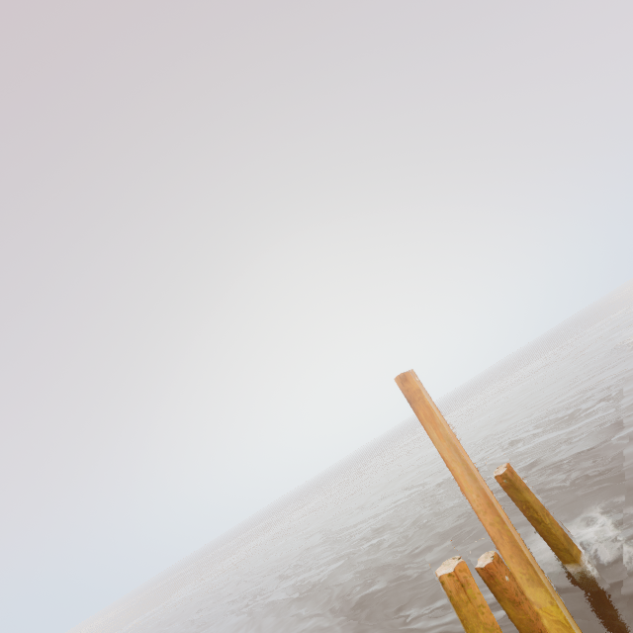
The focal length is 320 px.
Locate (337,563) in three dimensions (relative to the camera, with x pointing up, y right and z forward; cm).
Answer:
(-1659, 143, 2128)

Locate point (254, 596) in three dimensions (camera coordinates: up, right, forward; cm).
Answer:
(-2291, -505, 2586)

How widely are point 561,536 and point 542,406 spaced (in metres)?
27.2

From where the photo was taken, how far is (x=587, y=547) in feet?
29.6

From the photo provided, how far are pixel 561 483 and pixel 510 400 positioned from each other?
3710 cm

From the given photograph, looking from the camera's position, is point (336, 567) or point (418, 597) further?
point (336, 567)

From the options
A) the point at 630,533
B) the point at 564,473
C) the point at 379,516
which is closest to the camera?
the point at 630,533

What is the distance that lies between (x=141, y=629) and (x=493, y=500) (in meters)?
66.8

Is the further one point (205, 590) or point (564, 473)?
point (205, 590)

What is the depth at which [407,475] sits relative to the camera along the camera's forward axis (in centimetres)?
3725

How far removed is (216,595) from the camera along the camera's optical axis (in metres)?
36.7

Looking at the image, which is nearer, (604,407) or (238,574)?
(604,407)

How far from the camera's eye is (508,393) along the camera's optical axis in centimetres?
5516

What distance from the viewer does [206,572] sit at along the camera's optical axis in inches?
2894

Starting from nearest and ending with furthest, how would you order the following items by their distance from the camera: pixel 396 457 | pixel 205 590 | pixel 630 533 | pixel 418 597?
pixel 630 533 < pixel 418 597 < pixel 205 590 < pixel 396 457

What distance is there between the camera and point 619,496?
34.0ft

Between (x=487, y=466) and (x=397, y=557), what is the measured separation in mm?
9834

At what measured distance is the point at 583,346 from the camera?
55406 mm

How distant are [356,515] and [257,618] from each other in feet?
48.2

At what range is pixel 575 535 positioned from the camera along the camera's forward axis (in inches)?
386

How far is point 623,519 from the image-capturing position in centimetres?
922

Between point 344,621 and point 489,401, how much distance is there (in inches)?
2318

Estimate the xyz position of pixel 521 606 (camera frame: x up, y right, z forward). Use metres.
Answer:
(-4.33, 3.06, 4.72)
